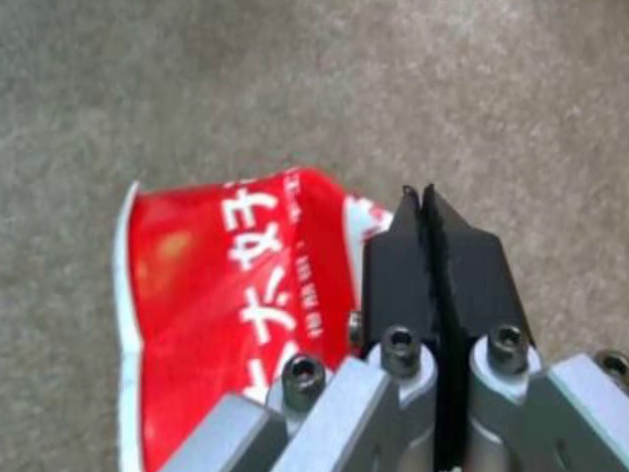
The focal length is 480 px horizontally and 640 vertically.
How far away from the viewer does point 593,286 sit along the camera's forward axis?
228 millimetres

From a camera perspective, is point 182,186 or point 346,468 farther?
point 182,186

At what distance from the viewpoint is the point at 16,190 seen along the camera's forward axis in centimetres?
21.6

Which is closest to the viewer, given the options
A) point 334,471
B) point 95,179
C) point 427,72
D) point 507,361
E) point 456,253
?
point 334,471

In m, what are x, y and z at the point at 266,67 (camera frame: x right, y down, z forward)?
(-0.024, -0.067, 0.257)

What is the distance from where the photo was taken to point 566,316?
220 millimetres

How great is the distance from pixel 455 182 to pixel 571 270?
0.068 metres

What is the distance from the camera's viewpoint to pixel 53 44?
24.6 centimetres

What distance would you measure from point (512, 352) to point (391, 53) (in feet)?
0.681

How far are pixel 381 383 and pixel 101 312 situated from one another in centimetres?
15.1

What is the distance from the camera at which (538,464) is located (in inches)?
3.17

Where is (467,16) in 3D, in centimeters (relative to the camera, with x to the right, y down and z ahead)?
(9.8, -10.5, 29.4)

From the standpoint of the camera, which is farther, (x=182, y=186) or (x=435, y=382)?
(x=182, y=186)

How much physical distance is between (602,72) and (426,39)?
122 millimetres

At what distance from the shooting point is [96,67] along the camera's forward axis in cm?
24.4

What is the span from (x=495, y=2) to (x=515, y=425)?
0.273 metres

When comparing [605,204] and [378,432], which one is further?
[605,204]

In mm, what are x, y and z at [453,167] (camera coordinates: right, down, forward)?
(74, -28, 246)

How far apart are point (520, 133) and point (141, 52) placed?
0.669 ft

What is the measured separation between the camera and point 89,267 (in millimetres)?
206

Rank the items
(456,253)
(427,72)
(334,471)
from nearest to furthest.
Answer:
(334,471) < (456,253) < (427,72)

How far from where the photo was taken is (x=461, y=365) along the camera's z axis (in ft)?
0.322

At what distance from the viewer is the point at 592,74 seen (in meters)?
0.289
